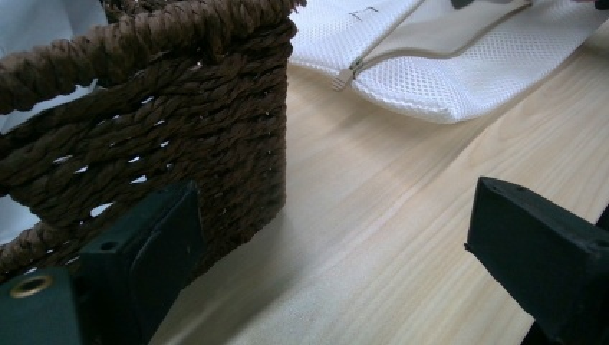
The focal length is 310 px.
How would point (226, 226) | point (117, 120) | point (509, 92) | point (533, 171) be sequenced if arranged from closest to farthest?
point (117, 120), point (226, 226), point (533, 171), point (509, 92)

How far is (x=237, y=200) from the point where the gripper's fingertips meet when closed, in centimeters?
5.2

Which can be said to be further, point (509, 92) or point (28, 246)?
point (509, 92)

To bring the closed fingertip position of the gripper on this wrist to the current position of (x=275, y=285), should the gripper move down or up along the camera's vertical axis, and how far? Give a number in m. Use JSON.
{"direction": "down", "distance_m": 0.050}

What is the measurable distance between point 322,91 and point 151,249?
8.62 inches

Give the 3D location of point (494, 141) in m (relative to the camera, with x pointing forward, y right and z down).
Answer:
(0.226, 0.138, -0.023)

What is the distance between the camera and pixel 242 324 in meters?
0.15

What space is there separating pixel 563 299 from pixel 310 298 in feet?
0.36

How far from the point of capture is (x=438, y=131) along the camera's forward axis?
23.2 cm

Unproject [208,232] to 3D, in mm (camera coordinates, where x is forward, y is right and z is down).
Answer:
(145, -44, 28)

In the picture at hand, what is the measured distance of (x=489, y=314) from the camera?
150mm

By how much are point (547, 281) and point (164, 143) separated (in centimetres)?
11.0

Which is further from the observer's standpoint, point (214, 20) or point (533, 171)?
point (533, 171)

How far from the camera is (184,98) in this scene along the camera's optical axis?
94 millimetres

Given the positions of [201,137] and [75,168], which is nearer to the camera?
[75,168]

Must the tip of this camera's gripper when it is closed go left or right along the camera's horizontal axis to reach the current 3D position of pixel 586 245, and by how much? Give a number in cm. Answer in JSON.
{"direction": "right", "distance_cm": 4.6}

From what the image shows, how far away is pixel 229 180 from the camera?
133mm

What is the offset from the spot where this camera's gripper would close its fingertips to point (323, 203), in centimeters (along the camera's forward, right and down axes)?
(7.7, 0.2, 1.1)

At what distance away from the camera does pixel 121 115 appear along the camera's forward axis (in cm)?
8.5

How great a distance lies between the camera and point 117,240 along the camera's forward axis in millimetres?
61

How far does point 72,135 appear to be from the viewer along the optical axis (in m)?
0.08

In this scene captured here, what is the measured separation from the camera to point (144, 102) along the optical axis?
8.8cm

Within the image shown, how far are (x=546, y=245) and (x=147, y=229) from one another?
87 mm

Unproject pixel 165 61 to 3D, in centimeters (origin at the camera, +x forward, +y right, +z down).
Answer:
(8.3, -3.7, -3.0)

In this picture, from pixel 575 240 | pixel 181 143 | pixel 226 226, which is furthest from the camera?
pixel 226 226

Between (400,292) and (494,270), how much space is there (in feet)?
0.26

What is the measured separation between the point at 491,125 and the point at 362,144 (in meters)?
0.10
